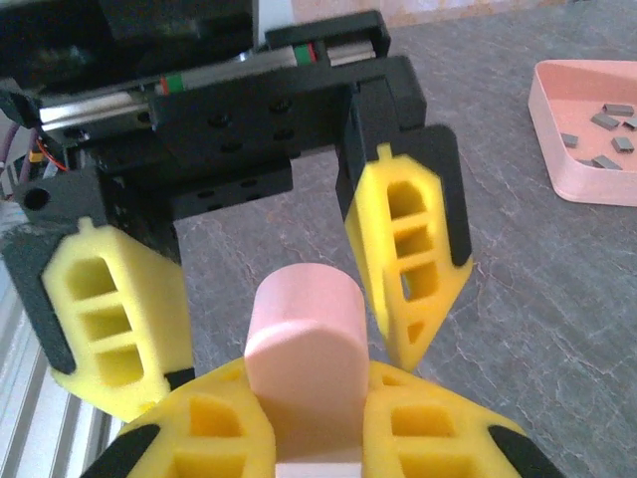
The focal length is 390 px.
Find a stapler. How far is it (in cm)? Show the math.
Pixel: (301, 335)
Edges: (245, 362), (368, 362)
Size in pixels = 368 - 245 = 123 px
Actual size ~ 2.1 cm
Distance = focal length * actual size / size in pixels = 390 * 2.1 / 123 = 6.7 cm
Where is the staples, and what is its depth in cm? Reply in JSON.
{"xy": [609, 123], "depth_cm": 39.7}
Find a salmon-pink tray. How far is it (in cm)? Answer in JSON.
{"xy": [578, 174], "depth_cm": 31.4}
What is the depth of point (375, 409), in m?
0.069
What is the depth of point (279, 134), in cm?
12.0
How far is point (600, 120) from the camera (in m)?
0.402
